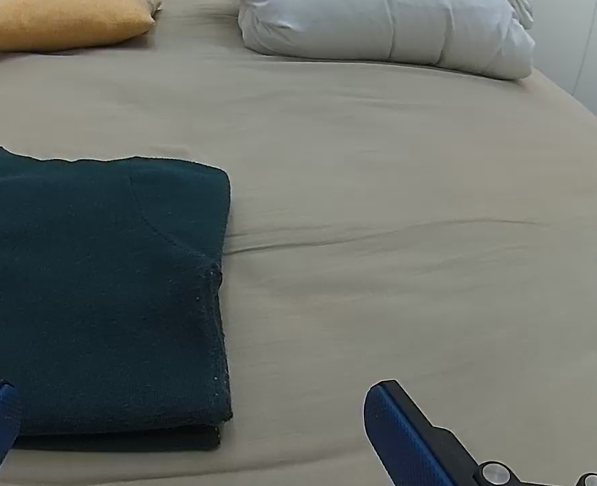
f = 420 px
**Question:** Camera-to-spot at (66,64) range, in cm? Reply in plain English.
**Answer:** Around 55 cm.

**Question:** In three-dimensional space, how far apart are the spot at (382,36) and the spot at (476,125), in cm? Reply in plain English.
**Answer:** Somewhere around 20 cm.

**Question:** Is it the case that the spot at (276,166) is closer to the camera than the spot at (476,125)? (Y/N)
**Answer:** Y

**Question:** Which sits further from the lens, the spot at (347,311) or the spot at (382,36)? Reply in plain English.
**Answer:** The more distant is the spot at (382,36).

